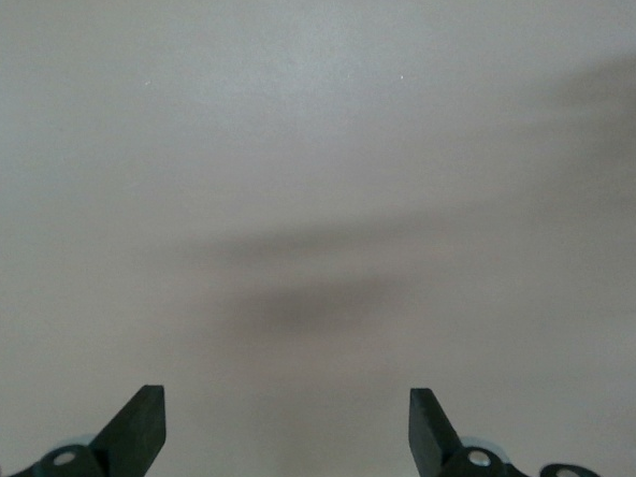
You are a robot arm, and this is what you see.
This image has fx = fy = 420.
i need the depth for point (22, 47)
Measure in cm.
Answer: approximately 43.0cm
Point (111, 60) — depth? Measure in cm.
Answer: approximately 43.5cm
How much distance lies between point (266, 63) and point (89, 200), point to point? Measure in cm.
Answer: approximately 25.3cm
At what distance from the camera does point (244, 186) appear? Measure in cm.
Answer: approximately 47.1cm
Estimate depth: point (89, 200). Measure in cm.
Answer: approximately 47.3cm
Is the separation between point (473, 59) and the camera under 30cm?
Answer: no
